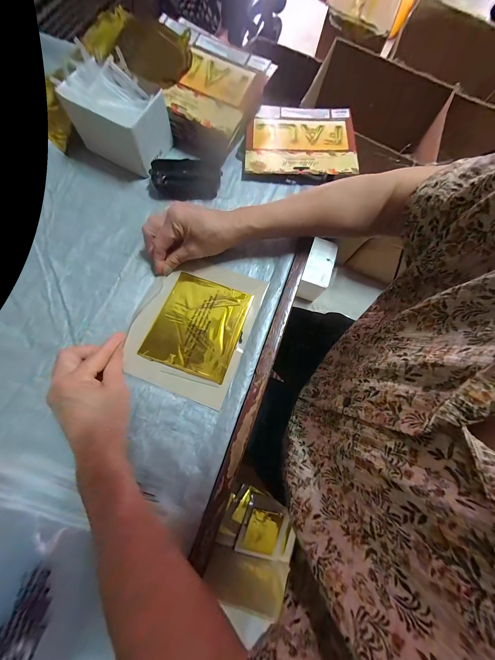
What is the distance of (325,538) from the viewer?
19.8 cm

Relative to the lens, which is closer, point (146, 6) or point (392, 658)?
point (392, 658)

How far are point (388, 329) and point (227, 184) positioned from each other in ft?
1.121

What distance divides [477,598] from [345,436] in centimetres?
12.9

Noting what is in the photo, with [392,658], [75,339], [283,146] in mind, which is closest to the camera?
[392,658]

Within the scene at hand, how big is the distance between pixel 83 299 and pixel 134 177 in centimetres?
22.4

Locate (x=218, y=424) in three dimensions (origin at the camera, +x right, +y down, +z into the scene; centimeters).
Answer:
(-3.8, 12.4, 29.9)

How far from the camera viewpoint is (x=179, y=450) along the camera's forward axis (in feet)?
0.951

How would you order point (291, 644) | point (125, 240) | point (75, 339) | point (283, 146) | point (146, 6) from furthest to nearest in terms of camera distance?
point (146, 6) > point (283, 146) > point (125, 240) > point (75, 339) > point (291, 644)

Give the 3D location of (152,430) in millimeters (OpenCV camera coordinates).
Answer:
(-123, 130, 294)

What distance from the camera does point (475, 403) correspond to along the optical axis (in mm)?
153

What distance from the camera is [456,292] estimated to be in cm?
20.5

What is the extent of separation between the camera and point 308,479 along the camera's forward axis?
256 mm

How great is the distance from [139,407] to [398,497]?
0.943 ft

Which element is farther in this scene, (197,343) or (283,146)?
(283,146)

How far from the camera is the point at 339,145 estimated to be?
0.401m

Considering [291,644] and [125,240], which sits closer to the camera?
[291,644]

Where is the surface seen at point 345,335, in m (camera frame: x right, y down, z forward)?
(0.169, 0.010, 0.393)

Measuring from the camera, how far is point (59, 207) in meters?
0.361

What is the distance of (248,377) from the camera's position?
31.2cm

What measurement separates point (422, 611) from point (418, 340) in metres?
0.195

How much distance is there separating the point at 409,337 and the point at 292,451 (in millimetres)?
200

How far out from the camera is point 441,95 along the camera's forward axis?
0.842 metres
